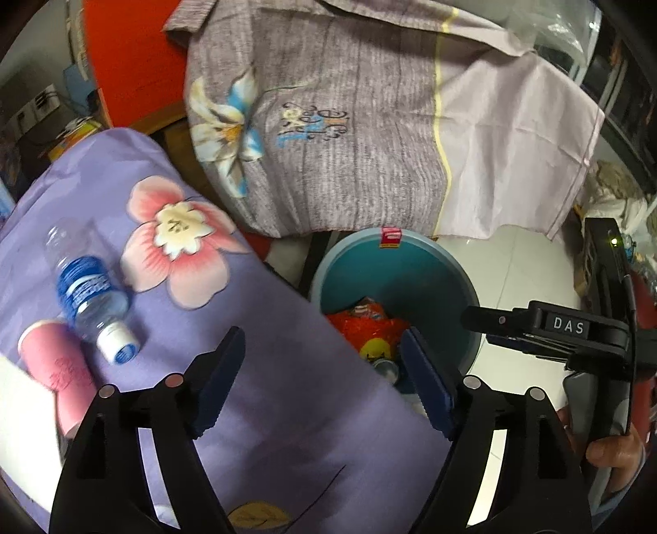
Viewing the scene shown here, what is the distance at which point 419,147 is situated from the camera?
37.5 cm

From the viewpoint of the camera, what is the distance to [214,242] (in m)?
0.210

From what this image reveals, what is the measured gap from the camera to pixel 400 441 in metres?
0.151

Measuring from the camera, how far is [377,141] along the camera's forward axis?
355 millimetres

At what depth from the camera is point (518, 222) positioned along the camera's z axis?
0.469 metres

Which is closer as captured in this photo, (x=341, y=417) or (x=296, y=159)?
(x=341, y=417)

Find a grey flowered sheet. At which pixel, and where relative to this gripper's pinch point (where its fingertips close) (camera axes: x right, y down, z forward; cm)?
(349, 123), offset (4.8, -27.3, 24.2)

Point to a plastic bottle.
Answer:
[88, 294]

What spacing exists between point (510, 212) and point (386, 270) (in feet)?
1.165

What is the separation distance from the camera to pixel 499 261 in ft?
3.028

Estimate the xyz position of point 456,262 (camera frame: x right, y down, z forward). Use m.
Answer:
(0.198, -0.005, 0.330)

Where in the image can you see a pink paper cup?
[53,370]

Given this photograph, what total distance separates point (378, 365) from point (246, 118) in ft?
1.583

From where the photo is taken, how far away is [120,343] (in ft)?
0.441

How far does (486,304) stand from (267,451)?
3.074ft

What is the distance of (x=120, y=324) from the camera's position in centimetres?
14.4

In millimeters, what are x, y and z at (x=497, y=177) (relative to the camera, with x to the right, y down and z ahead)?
(343, -172, 379)

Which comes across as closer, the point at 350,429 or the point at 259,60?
the point at 350,429

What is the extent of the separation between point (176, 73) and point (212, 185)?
26.6cm

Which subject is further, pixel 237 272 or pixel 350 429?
pixel 237 272
